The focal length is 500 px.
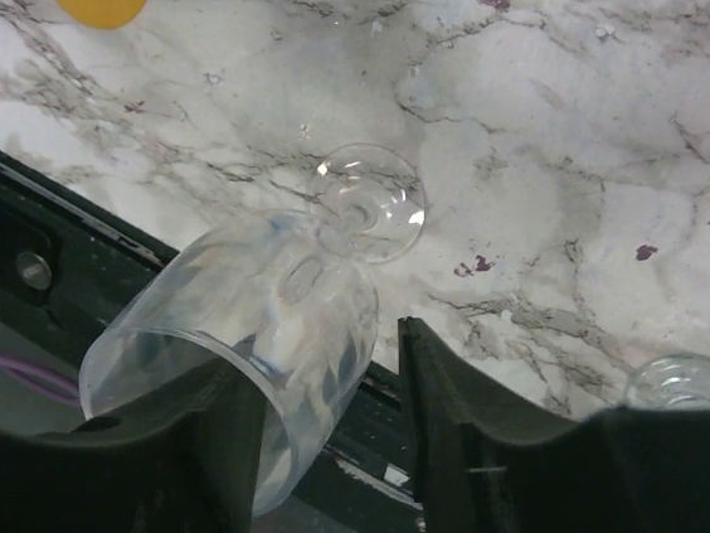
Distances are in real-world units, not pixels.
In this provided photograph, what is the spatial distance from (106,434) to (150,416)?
0.01m

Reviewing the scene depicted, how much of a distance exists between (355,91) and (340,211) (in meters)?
0.07

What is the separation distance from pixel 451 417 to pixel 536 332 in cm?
21.4

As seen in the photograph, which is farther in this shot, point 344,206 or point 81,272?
point 81,272

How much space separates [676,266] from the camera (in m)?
0.24

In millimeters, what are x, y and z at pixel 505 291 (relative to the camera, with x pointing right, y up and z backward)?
(83, -14, -271)

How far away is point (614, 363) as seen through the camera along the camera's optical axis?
269 millimetres

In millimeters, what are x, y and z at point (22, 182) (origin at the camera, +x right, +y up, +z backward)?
(-232, 59, -343)

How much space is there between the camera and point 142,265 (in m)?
0.34

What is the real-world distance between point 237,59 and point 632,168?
0.676 ft

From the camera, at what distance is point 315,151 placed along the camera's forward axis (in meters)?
0.27

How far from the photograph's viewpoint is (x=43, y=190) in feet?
1.11

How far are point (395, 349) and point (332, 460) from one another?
0.361 feet

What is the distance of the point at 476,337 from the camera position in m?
0.29

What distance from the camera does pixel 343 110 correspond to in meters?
0.26

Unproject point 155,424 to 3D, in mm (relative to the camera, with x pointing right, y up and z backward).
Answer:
(-30, -23, -74)

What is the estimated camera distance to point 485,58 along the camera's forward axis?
227 millimetres

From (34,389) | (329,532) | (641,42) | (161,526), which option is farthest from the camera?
(34,389)

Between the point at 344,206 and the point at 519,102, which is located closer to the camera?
the point at 519,102

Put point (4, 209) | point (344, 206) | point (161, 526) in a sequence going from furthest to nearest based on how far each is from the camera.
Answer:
1. point (4, 209)
2. point (344, 206)
3. point (161, 526)

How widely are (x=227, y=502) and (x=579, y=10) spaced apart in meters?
0.23

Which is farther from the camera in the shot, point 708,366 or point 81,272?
point 81,272

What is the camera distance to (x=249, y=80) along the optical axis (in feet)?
0.87
